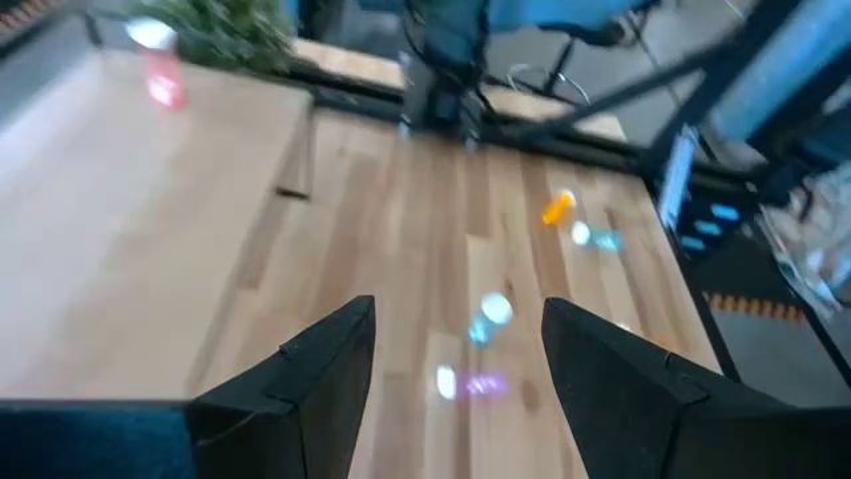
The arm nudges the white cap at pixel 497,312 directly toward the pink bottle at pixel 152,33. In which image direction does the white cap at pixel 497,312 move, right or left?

Left

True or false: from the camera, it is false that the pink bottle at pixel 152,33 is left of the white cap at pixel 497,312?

False

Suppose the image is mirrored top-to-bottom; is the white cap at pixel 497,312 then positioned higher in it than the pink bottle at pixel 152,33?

Yes

